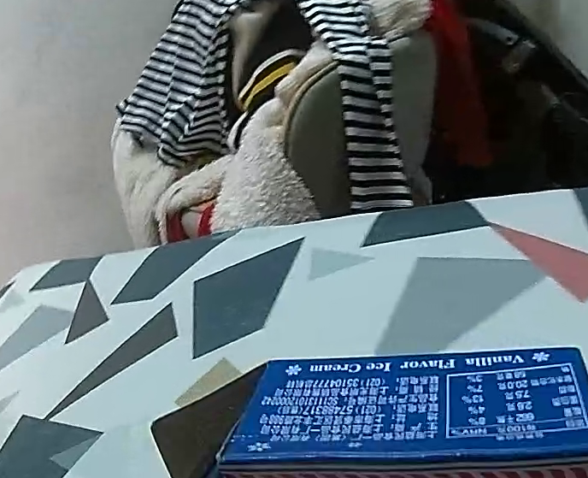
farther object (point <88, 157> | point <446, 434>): point <88, 157>
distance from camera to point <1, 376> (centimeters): 47.4
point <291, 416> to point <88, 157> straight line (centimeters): 111.6
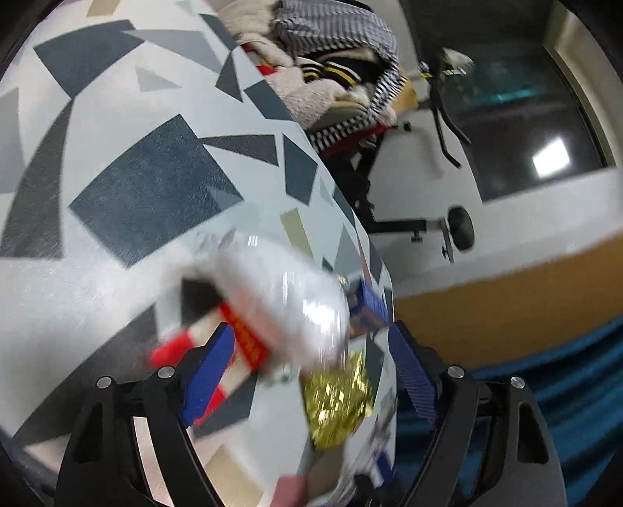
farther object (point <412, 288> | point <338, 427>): point <412, 288>
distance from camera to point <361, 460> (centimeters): 30.7
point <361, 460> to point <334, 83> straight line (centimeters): 82.2
